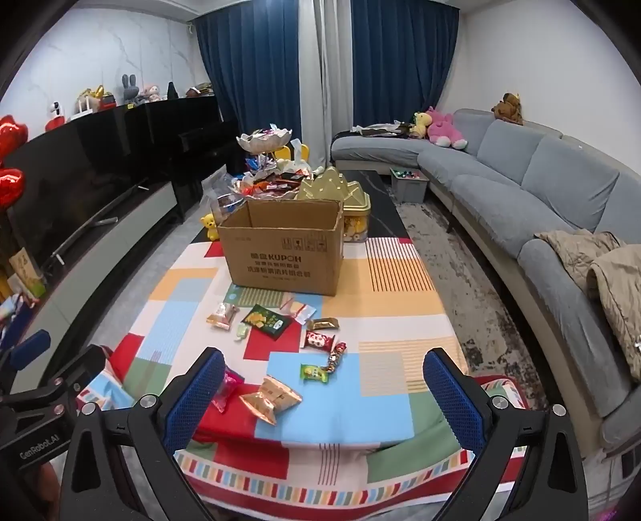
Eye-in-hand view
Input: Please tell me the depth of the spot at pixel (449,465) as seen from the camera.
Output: 21.7 centimeters.
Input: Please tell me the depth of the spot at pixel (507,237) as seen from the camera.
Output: 77.5 centimeters.
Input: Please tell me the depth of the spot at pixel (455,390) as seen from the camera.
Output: 7.4 centimeters.
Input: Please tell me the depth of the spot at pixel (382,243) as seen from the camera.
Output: 66.1 centimeters.
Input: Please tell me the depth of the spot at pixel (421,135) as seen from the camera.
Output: 213.8 centimeters.
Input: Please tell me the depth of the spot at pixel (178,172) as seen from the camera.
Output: 165.8 centimeters.
